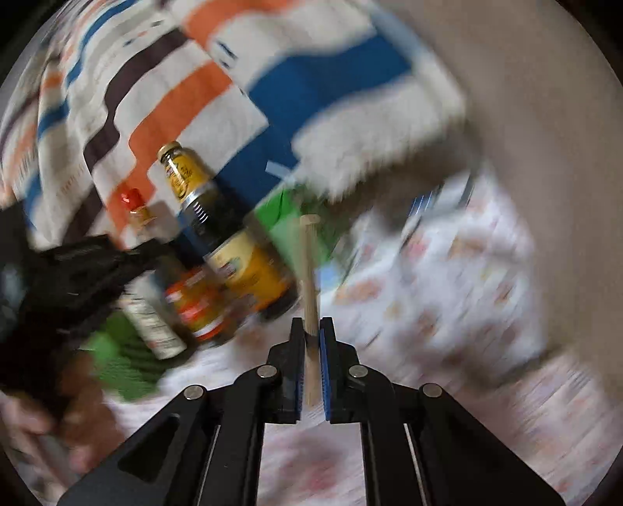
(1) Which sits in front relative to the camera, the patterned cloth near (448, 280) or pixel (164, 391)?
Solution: the patterned cloth near (448, 280)
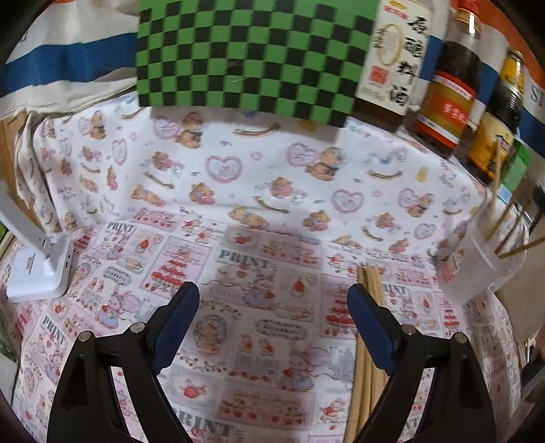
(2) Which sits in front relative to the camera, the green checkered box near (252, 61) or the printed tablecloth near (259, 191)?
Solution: the green checkered box
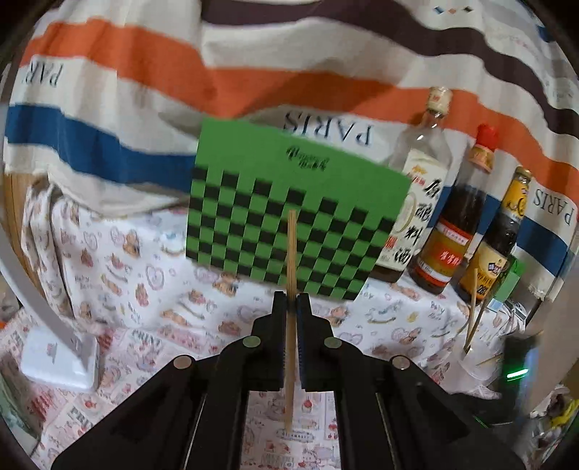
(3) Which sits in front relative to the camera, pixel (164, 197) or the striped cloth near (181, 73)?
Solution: the striped cloth near (181, 73)
